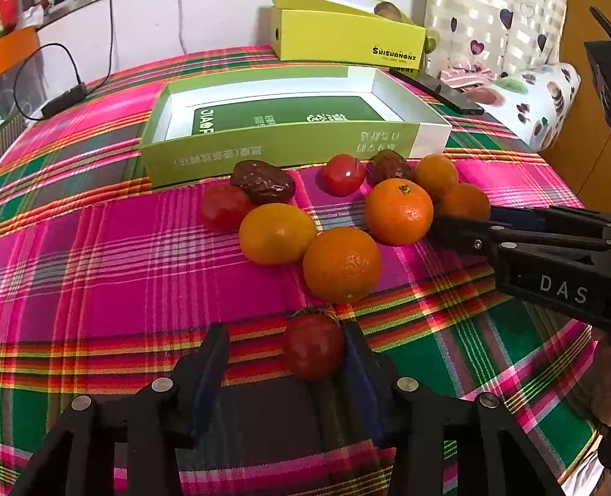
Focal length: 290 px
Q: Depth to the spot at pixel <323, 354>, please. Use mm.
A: ~100 mm.
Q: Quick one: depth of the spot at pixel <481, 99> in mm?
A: ~436 mm.
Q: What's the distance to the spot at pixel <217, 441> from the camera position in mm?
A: ~94 mm.
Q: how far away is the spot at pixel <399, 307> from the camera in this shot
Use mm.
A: ~140 mm.
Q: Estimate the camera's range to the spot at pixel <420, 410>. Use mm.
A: ~61 mm.
